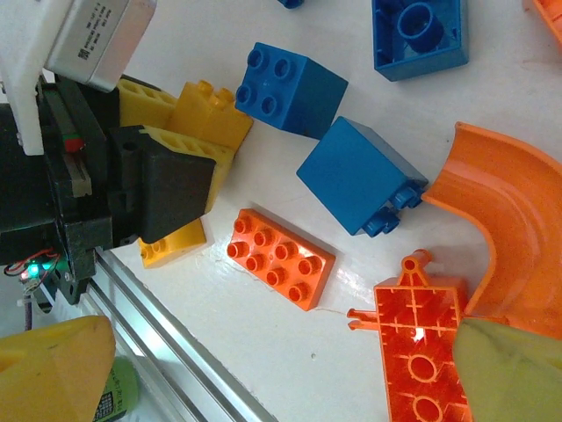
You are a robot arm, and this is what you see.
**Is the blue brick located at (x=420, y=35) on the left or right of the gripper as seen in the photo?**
right

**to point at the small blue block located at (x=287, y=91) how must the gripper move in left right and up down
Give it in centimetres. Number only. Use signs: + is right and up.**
(+0.1, +5.2)

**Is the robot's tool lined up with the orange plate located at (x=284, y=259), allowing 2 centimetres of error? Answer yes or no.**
no

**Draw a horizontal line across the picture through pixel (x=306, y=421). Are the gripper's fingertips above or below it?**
above

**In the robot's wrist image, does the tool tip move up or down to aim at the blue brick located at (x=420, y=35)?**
up

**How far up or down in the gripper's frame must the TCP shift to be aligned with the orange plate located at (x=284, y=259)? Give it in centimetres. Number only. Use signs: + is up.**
-3.2

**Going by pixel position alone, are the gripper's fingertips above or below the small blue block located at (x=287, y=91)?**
below

